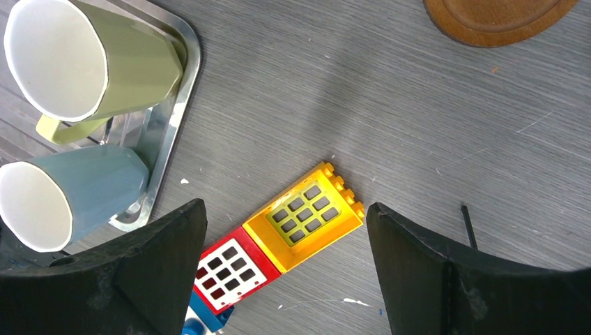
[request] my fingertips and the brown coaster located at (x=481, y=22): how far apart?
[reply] 8.2 inches
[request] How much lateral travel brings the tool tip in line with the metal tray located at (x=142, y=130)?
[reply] left by 6.4 inches
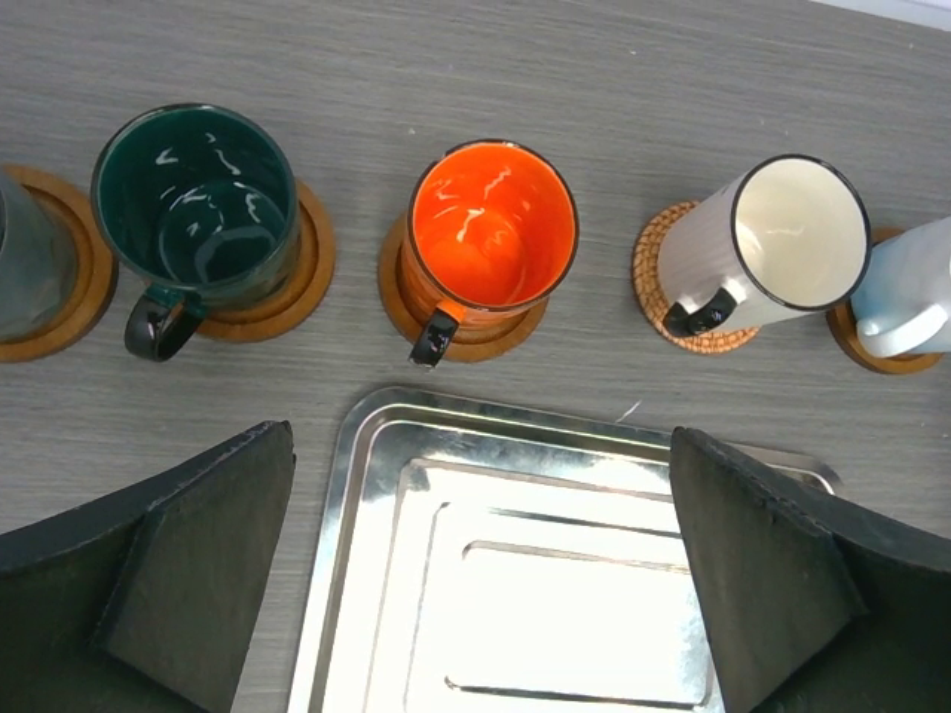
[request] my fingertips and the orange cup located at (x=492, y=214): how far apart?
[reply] 10.4 inches
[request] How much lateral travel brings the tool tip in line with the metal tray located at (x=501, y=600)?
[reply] right by 0.4 inches
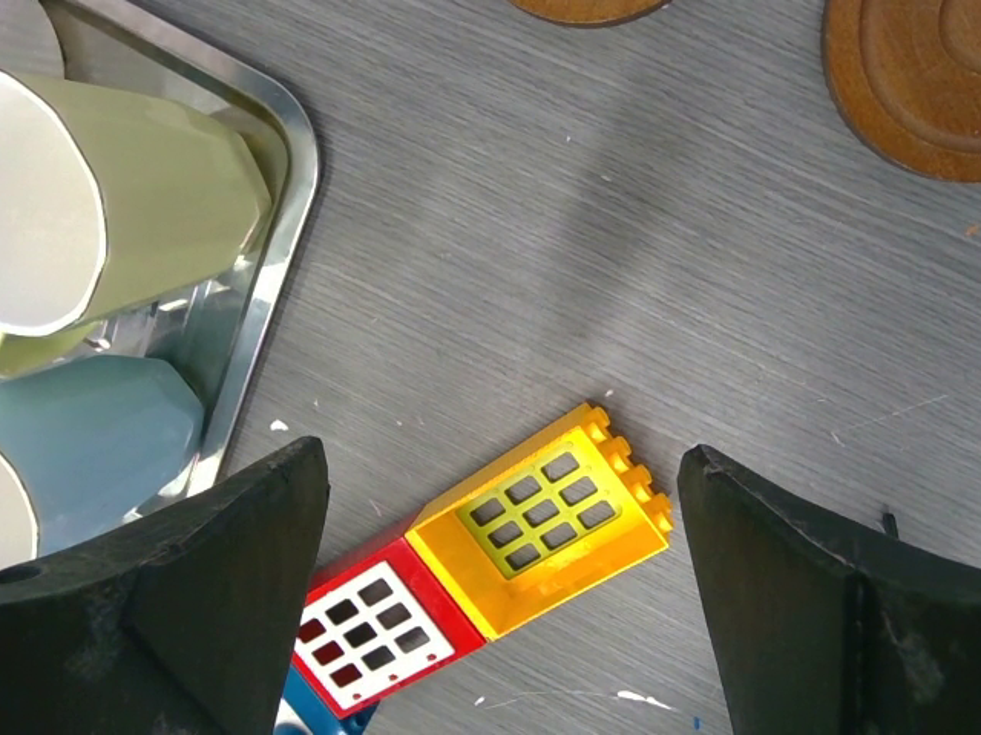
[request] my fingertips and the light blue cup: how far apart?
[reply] 7.9 inches
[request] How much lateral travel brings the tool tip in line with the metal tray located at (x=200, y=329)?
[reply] left by 6.2 inches
